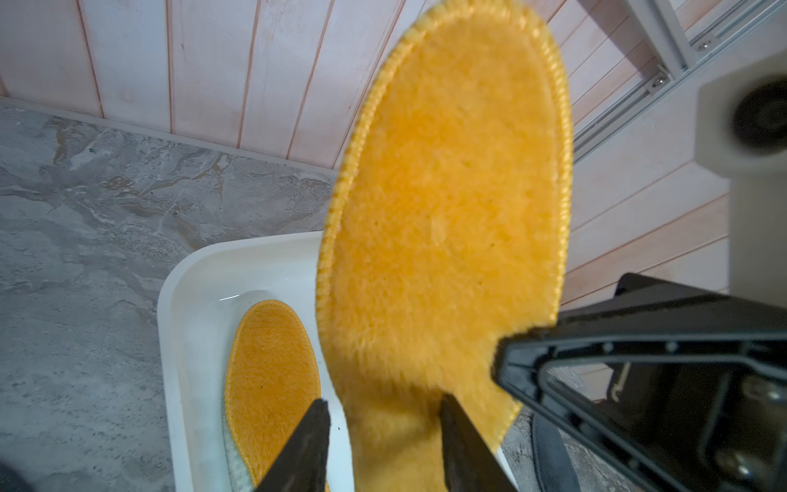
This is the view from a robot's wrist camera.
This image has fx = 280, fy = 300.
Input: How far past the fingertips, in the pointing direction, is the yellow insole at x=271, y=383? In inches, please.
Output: Roughly 4.0 in
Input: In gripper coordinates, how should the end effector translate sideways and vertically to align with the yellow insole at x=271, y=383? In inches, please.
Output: 3.9 in to the left, then 4.5 in down
